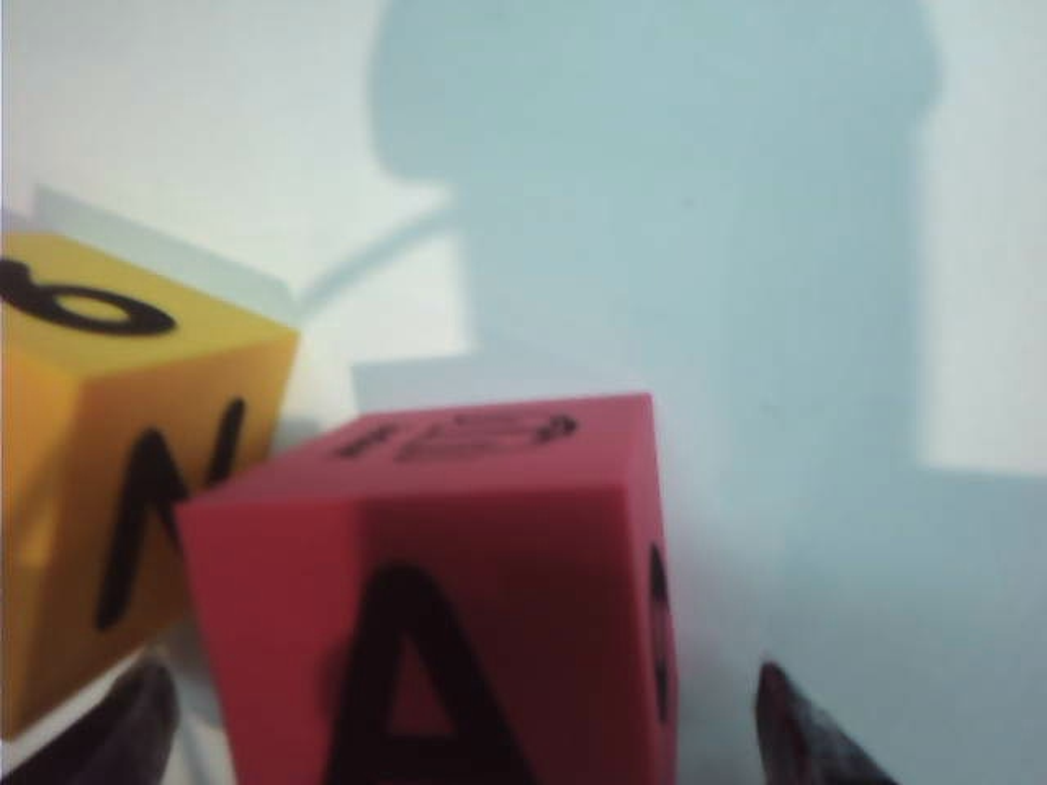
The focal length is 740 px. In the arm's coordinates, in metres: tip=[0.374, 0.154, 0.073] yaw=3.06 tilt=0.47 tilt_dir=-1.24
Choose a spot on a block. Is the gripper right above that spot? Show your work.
Block: pixel (431, 589)
Spot straight below the gripper: (463, 679)
Offset right in the image ≈ 0.001 m
Offset up in the image ≈ 0.017 m
Image right, in the arm's axes = (cos(yaw), sin(yaw)) = (cos(3.06), sin(3.06)) = (-0.997, 0.082)
Image up, in the arm's axes = (-sin(yaw), cos(yaw)) = (-0.082, -0.997)
Move = offset right × image right + offset up × image up = 0.001 × (-0.997, 0.082) + 0.017 × (-0.082, -0.997) = (-0.002, -0.017) m
Target = tip + move = (0.374, 0.154) + (-0.002, -0.017) = (0.372, 0.137) m
Distance to move = √((-0.002)² + (-0.017)²) = 0.017 m
Lined up (within 0.02 m)? 0.017 < 0.02, so yes
